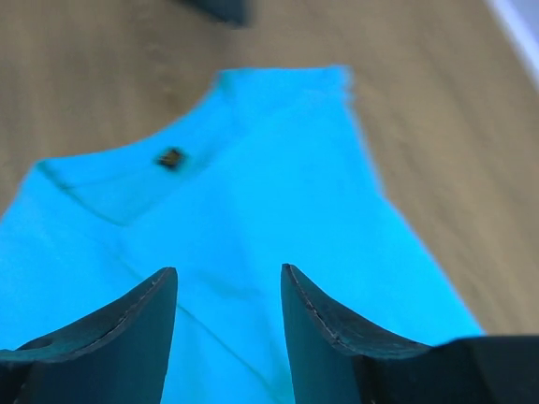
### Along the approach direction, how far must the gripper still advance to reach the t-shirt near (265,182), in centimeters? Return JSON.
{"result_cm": 12.0}

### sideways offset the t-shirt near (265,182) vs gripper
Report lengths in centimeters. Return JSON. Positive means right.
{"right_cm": 2.3}

